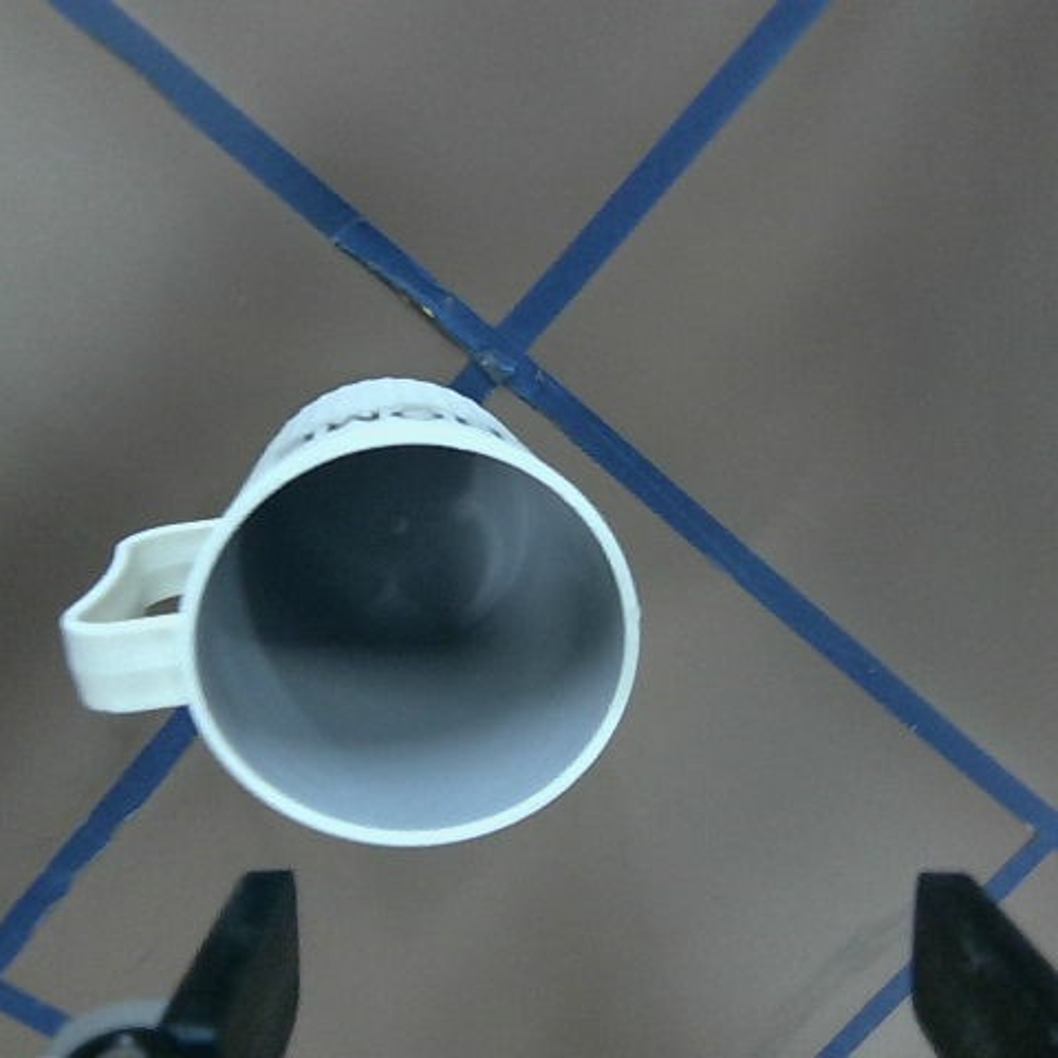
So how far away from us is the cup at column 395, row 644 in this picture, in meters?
Roughly 0.282 m.
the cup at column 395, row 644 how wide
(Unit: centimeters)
Roughly 8.3 cm.
